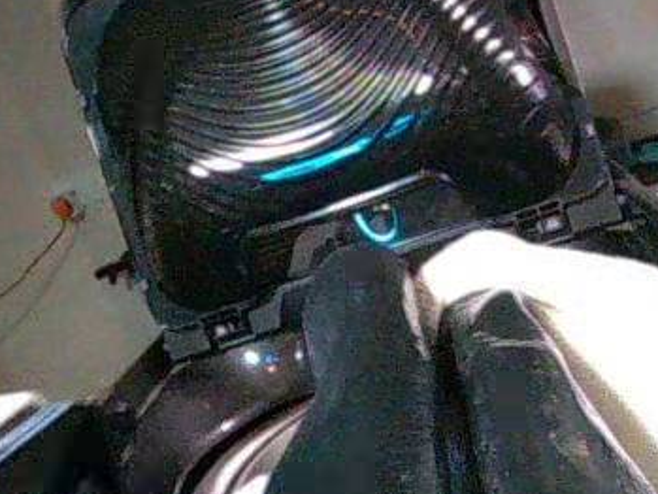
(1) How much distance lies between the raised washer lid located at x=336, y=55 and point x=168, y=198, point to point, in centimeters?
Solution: 22.1 centimeters
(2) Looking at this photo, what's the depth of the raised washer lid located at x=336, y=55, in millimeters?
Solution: 723 millimeters
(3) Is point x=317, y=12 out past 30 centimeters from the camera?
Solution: yes
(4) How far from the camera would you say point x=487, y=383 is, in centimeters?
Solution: 6.9 centimeters
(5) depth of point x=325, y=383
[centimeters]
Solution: 7.3 centimeters
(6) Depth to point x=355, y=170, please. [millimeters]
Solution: 741 millimeters
